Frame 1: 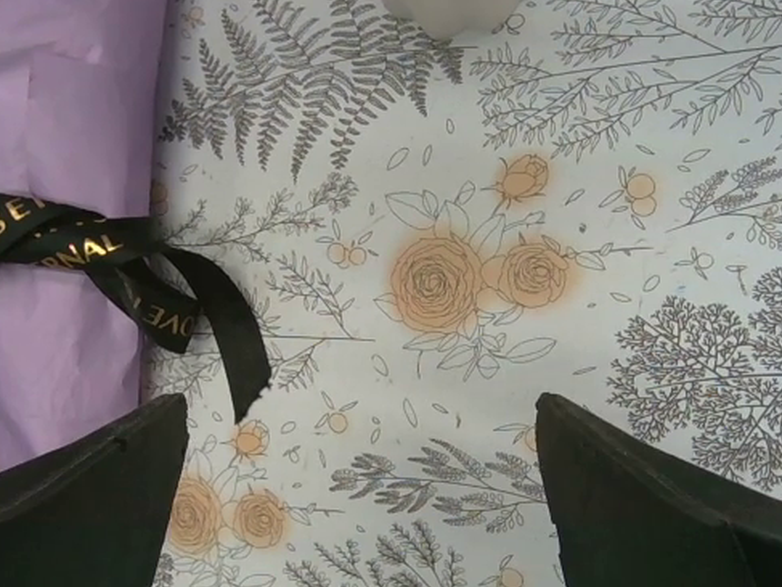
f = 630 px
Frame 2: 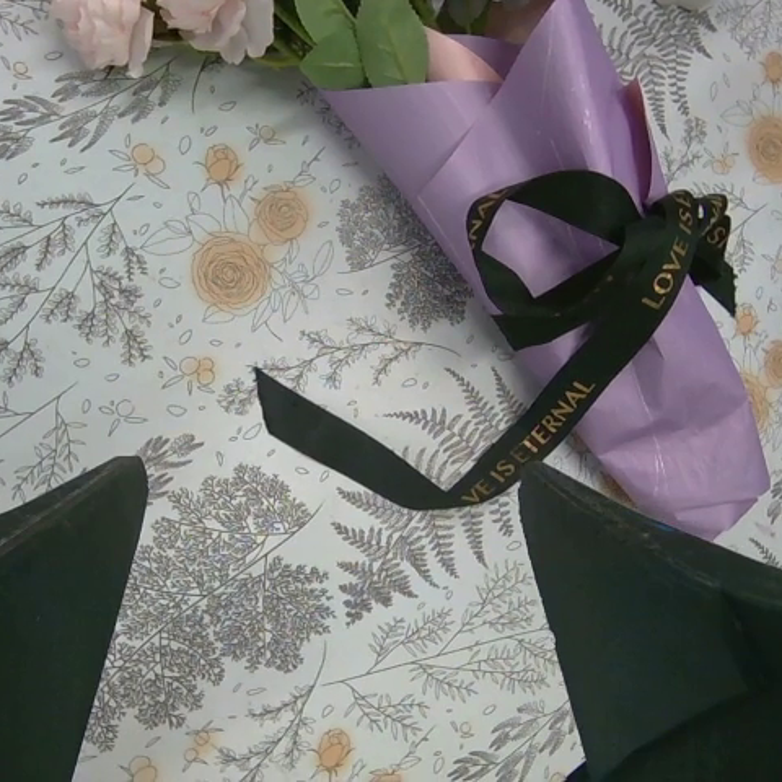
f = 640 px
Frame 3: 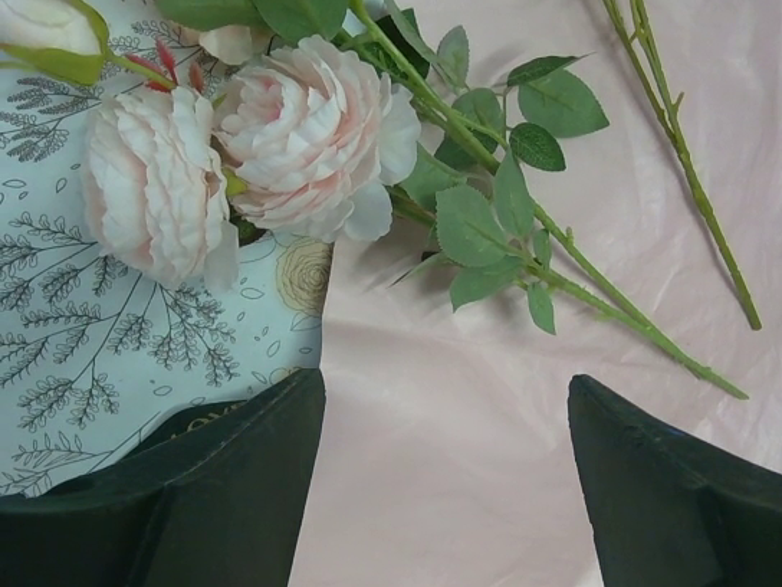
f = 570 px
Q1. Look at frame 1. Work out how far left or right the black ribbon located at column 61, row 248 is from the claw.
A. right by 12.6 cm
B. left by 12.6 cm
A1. B. left by 12.6 cm

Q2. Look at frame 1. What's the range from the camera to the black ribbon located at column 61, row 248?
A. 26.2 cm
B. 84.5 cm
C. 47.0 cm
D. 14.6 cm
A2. A. 26.2 cm

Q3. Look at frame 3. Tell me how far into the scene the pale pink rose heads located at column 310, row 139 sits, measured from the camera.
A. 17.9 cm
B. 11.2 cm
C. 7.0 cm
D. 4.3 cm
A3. A. 17.9 cm

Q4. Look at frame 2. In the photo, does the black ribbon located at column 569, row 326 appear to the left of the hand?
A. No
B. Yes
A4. A. No

